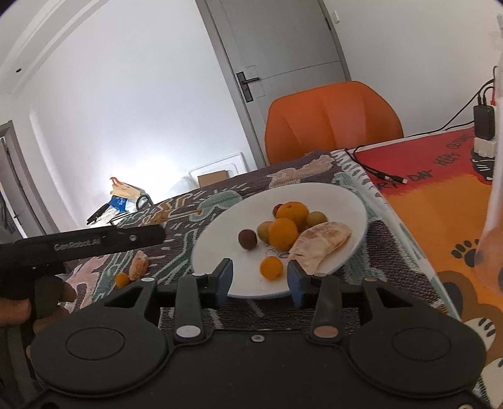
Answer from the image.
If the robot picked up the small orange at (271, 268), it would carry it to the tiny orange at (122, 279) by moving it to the left in the frame.
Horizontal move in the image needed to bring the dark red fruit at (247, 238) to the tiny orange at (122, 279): left.
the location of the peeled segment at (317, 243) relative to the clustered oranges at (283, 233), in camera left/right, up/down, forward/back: 34 mm to the right, 9 mm down and 18 mm back
